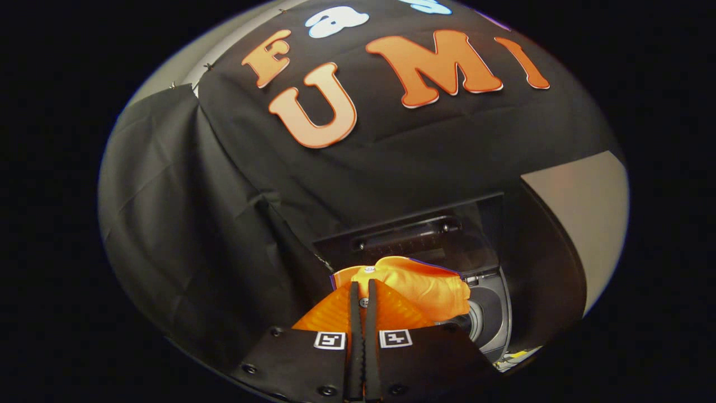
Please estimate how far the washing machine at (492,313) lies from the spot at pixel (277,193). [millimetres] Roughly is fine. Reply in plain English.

Around 925 mm.

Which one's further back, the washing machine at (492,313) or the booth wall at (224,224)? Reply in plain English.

The booth wall is further away.

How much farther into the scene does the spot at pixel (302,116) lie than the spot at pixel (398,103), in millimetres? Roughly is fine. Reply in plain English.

It's 95 mm farther away.

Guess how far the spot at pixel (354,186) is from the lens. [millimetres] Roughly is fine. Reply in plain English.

The depth is 745 mm.

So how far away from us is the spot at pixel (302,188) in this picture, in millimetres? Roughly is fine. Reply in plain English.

Approximately 812 mm.

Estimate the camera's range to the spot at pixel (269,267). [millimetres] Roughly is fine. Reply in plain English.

I'd estimate 700 mm.

